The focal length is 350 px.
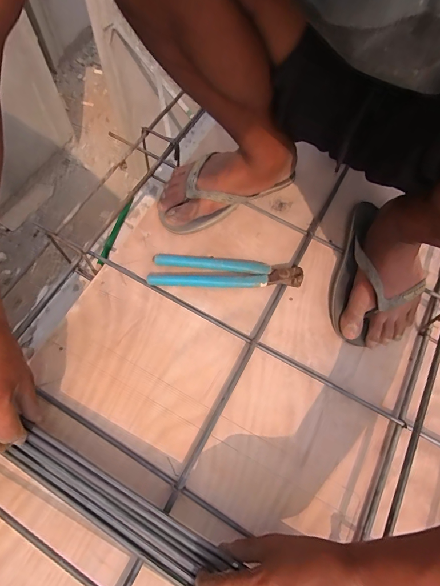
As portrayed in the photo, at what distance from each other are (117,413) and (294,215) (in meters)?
0.398

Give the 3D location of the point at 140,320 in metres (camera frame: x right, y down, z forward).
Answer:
(-0.110, 0.039, 0.485)

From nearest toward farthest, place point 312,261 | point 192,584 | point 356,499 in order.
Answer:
point 192,584 → point 356,499 → point 312,261

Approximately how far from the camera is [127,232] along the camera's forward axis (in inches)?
25.05

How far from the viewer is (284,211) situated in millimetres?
575

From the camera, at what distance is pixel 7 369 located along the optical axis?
0.330 m

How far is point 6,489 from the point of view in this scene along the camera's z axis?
0.398 metres

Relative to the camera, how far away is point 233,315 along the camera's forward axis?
498 mm

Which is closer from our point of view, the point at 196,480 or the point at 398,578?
the point at 398,578

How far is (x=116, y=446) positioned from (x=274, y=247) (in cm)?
35.6

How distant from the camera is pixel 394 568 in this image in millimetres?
261

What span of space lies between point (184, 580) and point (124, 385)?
214 millimetres

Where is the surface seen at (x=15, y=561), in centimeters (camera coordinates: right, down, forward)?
(-22.0, 28.9, 37.4)

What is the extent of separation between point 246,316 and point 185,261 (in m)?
0.121

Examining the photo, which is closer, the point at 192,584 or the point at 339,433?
the point at 192,584

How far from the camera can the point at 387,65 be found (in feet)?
0.709

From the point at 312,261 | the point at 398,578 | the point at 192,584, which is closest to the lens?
the point at 398,578

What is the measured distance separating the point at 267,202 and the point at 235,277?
165 mm

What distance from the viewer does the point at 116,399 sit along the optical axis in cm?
44.2

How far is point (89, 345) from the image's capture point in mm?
467

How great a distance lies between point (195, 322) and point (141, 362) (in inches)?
3.57

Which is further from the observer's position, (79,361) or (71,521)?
(79,361)

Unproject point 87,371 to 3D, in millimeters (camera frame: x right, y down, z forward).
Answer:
(-172, 102, 454)
